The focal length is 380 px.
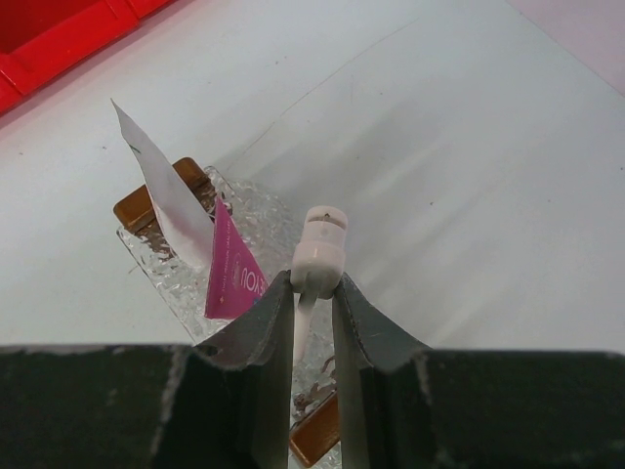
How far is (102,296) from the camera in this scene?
0.978ft

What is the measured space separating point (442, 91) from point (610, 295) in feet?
0.760

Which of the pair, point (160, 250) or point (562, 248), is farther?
point (562, 248)

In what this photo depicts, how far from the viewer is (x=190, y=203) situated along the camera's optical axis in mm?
171

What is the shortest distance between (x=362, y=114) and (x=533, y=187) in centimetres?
16.8

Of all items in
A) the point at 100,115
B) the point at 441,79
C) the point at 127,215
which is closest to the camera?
the point at 127,215

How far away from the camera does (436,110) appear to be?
361mm

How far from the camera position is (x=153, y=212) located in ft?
0.778

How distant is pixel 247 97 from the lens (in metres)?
0.358

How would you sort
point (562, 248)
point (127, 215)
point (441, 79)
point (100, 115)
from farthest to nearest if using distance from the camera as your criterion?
point (441, 79) > point (100, 115) > point (562, 248) > point (127, 215)

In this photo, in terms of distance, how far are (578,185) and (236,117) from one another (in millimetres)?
317

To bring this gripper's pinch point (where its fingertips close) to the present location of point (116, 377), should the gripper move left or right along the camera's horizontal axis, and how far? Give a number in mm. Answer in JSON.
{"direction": "left", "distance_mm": 17}

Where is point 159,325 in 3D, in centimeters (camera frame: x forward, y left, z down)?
(29.3, 12.1, 6.8)

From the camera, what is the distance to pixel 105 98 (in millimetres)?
352

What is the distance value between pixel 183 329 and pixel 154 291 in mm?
39

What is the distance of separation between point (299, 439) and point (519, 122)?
1.101 ft

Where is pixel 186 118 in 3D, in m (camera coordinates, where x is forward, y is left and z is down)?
(0.349, 0.120, -0.109)

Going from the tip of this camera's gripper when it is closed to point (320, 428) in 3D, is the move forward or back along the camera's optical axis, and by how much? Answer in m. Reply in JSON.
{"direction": "forward", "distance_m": 0.055}

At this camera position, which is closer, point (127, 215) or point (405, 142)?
point (127, 215)

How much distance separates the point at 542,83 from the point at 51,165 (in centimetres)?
46.7

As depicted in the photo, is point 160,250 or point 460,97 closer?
point 160,250

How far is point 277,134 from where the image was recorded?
34.7 cm

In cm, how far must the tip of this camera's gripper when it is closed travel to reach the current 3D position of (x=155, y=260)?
14.3

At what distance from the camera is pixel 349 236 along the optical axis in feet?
1.051

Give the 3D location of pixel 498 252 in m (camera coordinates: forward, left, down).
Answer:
(0.321, -0.153, 0.013)

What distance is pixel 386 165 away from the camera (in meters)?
0.341

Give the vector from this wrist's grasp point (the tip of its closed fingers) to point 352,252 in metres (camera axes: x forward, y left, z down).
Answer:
(0.167, -0.030, -0.004)
